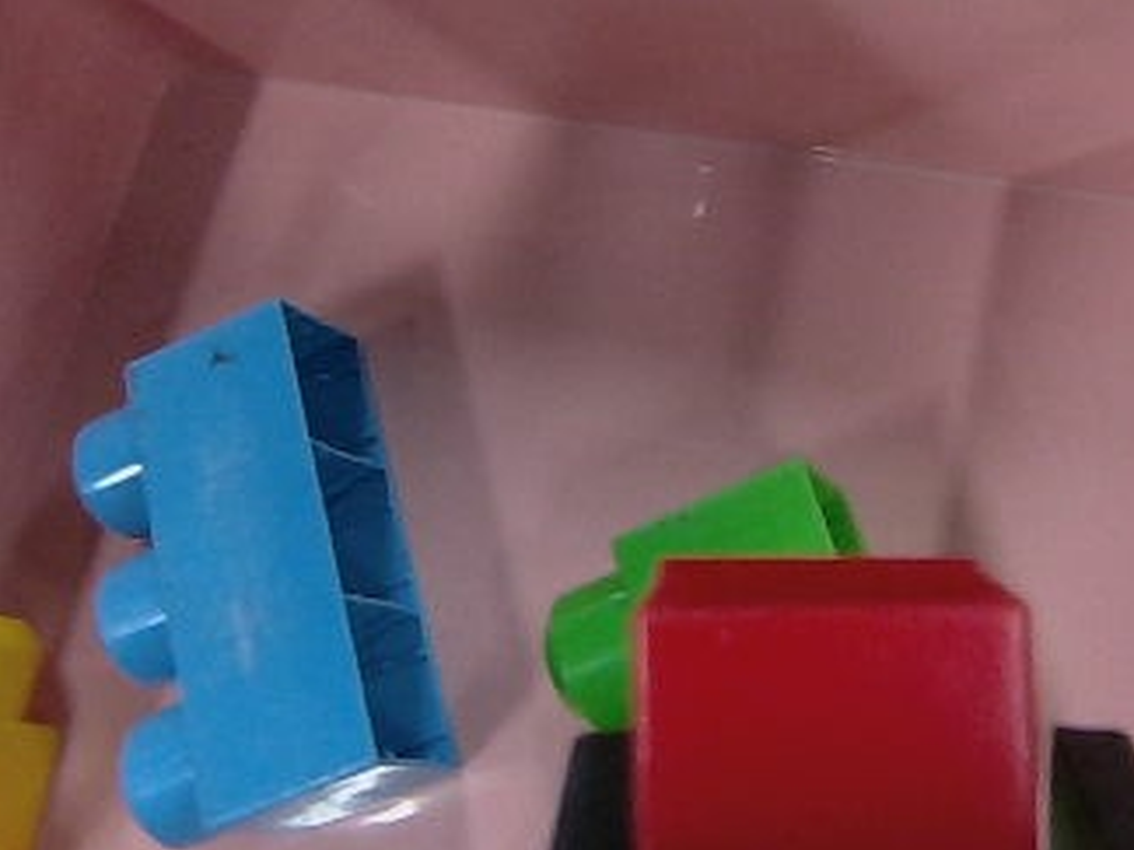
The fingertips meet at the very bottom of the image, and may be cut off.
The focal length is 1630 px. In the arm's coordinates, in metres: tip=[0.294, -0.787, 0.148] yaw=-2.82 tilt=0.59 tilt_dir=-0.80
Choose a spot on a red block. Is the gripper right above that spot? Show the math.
Red block: at (834, 739)
Spot straight below the gripper: (847, 826)
Error right in the picture ≈ 0.009 m
Error up in the picture ≈ 0.003 m
Picture right, in the arm's axes = (cos(yaw), sin(yaw)) = (cos(-2.82), sin(-2.82)) = (-0.949, -0.316)
Picture up, in the arm's axes = (-sin(yaw), cos(yaw)) = (0.316, -0.949)
Move = error right × picture right + error up × picture up = 0.009 × (-0.949, -0.316) + 0.003 × (0.316, -0.949) = (-0.008, -0.006) m
Goal = tip + move = (0.294, -0.787) + (-0.008, -0.006) = (0.286, -0.793) m
Distance to move = √((-0.008)² + (-0.006)²) = 0.010 m
Lined up (within 0.02 m)? 0.010 < 0.02, so yes
